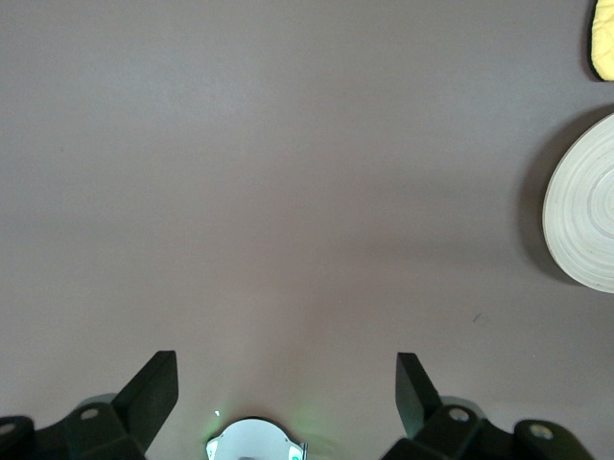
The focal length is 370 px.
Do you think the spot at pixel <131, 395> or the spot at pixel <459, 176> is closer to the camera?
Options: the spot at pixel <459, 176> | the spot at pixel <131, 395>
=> the spot at pixel <131, 395>
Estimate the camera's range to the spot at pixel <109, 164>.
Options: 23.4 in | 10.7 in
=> 23.4 in
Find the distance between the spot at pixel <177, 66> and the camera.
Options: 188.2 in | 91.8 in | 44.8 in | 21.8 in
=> 21.8 in
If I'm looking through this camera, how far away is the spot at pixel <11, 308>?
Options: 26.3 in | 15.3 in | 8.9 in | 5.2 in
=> 26.3 in
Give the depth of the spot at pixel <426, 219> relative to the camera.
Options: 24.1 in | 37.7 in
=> 24.1 in
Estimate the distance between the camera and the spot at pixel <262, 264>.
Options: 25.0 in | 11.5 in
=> 25.0 in
